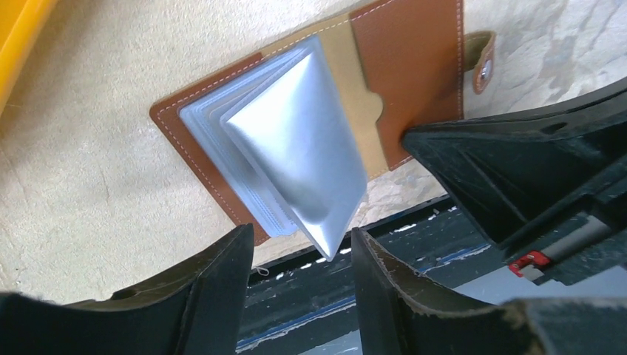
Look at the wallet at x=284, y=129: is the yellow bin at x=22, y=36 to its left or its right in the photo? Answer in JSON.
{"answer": "left"}
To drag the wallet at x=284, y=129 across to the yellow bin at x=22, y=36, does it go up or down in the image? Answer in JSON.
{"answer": "up"}
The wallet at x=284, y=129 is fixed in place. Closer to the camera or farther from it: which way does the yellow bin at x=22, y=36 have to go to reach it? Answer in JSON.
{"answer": "farther"}
